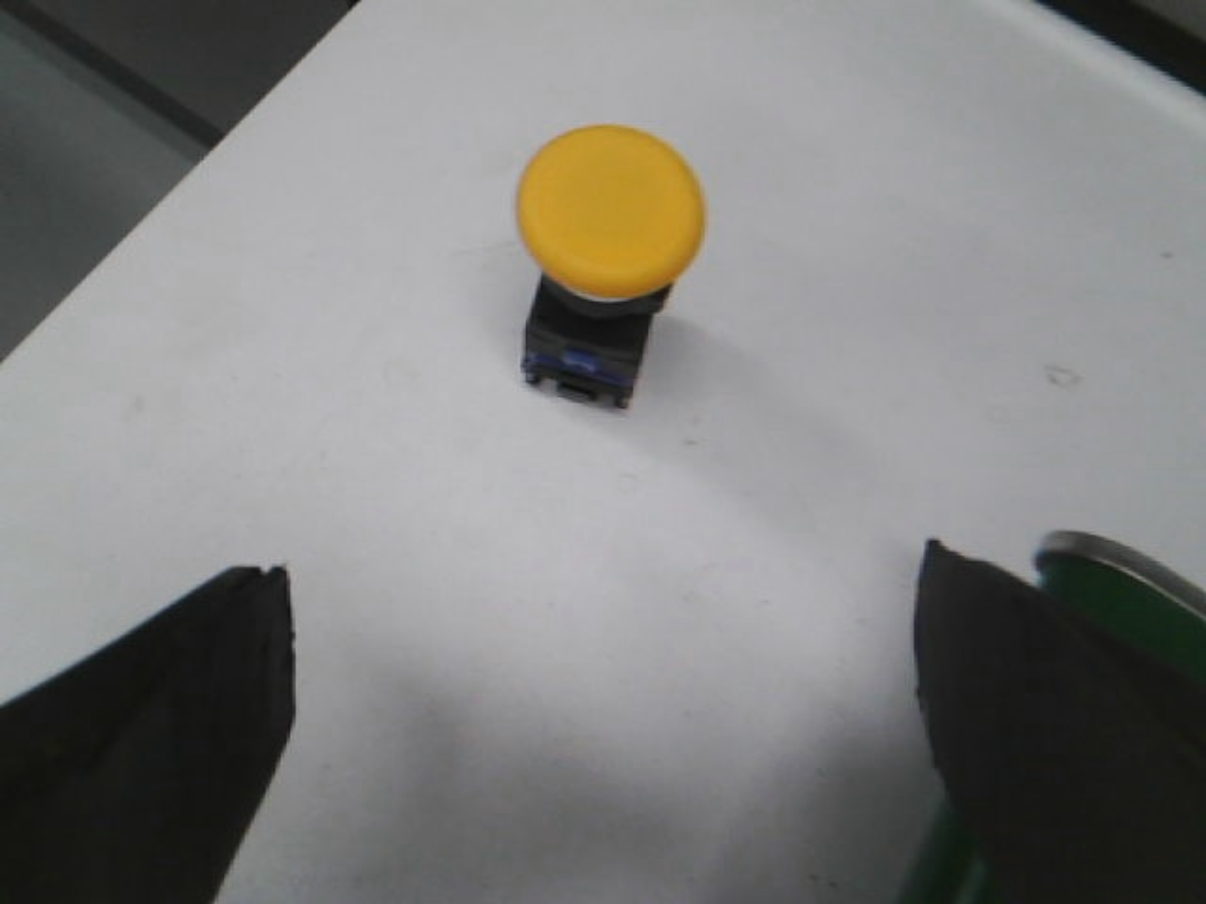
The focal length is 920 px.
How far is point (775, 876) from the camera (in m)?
0.211
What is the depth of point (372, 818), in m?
0.211
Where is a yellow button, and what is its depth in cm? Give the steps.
Pixel: (609, 206)
Edge pixels: (517, 211), (703, 211)
Apparent span = 703 − 517 = 186 px
Actual span ≈ 3.7 cm
Distance = focal length × actual span ÷ apparent span = 920 × 3.7 ÷ 186 = 18.3 cm
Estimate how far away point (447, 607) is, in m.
0.227
